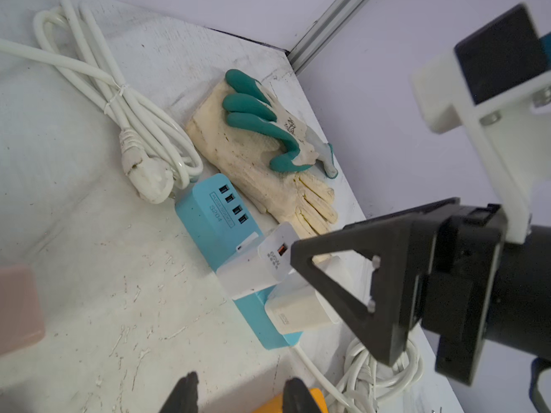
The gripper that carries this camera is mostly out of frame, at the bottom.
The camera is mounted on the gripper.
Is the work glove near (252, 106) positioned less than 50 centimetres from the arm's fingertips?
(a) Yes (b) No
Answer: (a)
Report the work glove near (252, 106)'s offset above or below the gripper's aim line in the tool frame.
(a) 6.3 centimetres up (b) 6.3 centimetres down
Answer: (a)
